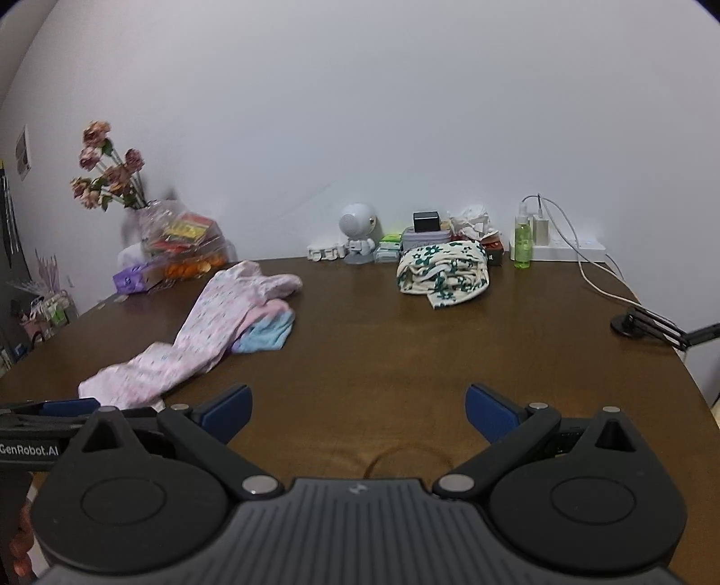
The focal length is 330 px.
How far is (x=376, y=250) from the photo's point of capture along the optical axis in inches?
29.25

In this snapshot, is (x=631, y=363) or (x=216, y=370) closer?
(x=631, y=363)

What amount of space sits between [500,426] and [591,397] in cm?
28.2

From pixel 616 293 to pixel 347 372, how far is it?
47.3 cm

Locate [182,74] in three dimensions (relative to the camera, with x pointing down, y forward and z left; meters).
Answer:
(-0.693, 0.728, 0.535)

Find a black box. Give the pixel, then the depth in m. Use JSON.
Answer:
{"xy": [426, 221], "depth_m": 0.681}

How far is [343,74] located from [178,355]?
661mm

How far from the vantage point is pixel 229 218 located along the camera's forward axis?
2.967 feet

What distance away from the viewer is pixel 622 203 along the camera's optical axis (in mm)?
548

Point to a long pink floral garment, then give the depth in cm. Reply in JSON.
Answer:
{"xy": [205, 333], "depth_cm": 49.0}

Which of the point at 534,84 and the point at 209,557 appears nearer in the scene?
the point at 209,557

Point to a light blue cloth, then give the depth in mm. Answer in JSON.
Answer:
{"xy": [268, 335], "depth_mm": 485}

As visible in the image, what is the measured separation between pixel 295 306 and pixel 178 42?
0.92 meters

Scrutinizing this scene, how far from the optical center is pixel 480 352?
1.309 ft

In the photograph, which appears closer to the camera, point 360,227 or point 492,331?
point 492,331

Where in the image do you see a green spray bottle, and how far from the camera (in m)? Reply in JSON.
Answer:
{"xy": [522, 239], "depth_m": 0.594}

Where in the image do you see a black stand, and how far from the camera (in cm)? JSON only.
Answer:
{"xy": [644, 329], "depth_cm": 34.6}

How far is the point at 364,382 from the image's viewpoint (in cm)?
38.4

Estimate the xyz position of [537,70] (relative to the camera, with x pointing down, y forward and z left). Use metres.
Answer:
(-0.478, 0.493, -0.359)

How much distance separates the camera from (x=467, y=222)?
25.50 inches

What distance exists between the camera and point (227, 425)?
10.3 cm

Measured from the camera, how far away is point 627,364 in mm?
313

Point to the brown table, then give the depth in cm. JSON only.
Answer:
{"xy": [405, 351], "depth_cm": 42.7}
